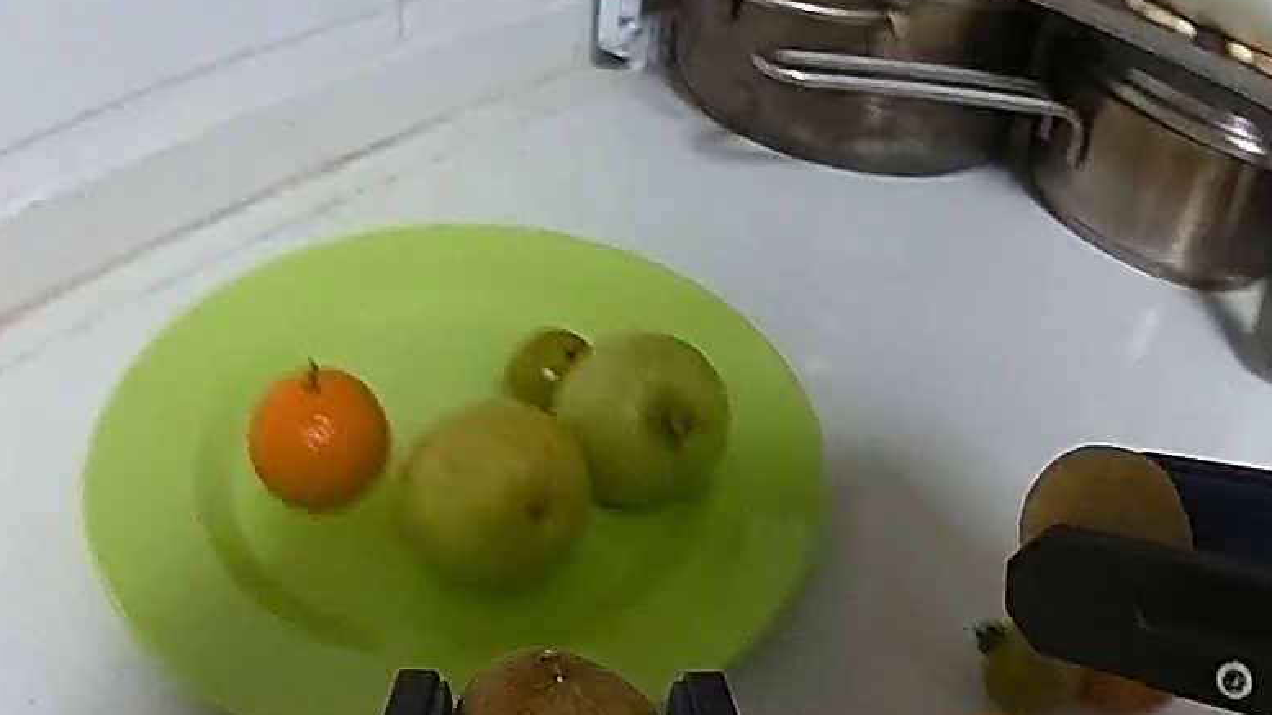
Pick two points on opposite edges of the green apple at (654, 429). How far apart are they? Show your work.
Real size ≈ 4.8 cm
Endpoints: (608, 338), (687, 494)
Size in pixels = √((687 - 608)² + (494 - 338)²) = 175 px
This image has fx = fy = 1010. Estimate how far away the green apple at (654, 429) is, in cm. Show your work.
Depth = focal length × real size / size in pixels = 1010 × 4.8 / 175 = 27.7 cm
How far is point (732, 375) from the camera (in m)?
0.32
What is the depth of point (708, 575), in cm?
26.6
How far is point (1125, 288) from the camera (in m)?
0.41
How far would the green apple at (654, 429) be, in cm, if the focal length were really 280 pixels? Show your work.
Depth = focal length × real size / size in pixels = 280 × 4.8 / 175 = 7.7 cm
